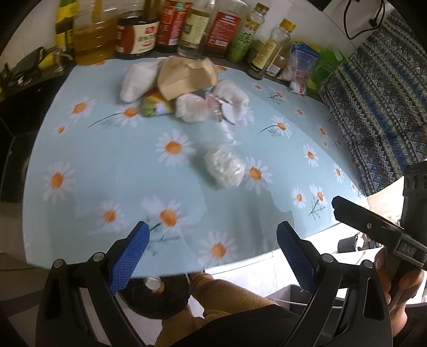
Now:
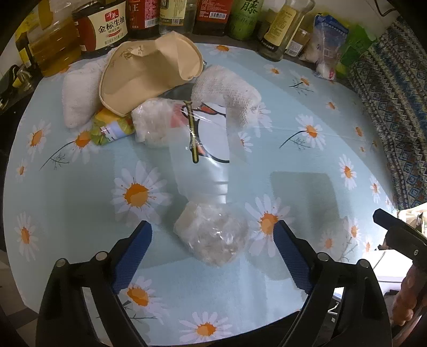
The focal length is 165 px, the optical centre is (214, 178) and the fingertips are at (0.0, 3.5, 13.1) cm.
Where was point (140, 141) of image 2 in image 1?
[179, 116]
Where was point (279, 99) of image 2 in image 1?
[259, 105]
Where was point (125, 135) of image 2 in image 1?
[166, 113]
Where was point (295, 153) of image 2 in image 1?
[269, 137]
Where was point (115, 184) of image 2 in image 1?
[158, 140]
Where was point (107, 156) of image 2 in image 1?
[152, 124]
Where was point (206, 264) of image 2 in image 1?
[219, 187]
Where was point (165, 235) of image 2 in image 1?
[193, 170]
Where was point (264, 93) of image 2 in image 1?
[250, 101]
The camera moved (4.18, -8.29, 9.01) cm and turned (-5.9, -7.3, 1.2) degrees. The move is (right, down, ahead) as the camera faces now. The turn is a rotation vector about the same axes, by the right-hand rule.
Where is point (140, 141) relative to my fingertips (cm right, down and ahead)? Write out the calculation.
Match in image 1: (179, 116)
Lens distortion: small
With the camera's turn undone = (179, 116) rotated by (5.9, 7.3, -1.2) degrees = (198, 98)
Shift in x = 198 - 140 = 58 px
Pixels from centre = 198 - 214 = -16 px
Depth = (focal length * move right - pixels from centre * move ahead) / shift = (165 * 4.18 - (-16) * 9.01) / 58 = (689.7 - (-144.16)) / 58 = 833.86 / 58 = 14.4 cm
Right of the camera: about -7.0 cm
Down from the camera: about -3.6 cm
Offset = (right, down, depth) - fingertips = (-7.0, -3.6, 14.4) - (0.0, 3.5, 13.1) = (-7.0, -7.1, 1.3) cm
Between the fingers? no
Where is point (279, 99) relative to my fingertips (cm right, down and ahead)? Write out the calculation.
Match in image 1: (259, 105)
Lens distortion: large, but it has little effect on this depth
With the camera's turn undone = (259, 105) rotated by (5.9, 7.3, -1.2) degrees = (284, 78)
Shift in y = 78 - 99 = -21 px
Pixels from centre = 78 - 178 = -100 px
Depth = (focal length * move down - pixels from centre * move ahead) / shift = (165 * (-8.29) - (-100) * 9.01) / (-21) = (-1367.85 - (-901)) / (-21) = -466.85 / (-21) = 22.2 cm
Right of the camera: about 10.2 cm
Down from the camera: about -12.2 cm
Offset = (right, down, depth) - fingertips = (10.2, -12.2, 22.2) - (0.0, 3.5, 13.1) = (10.2, -15.7, 9.1) cm
Between the fingers? no
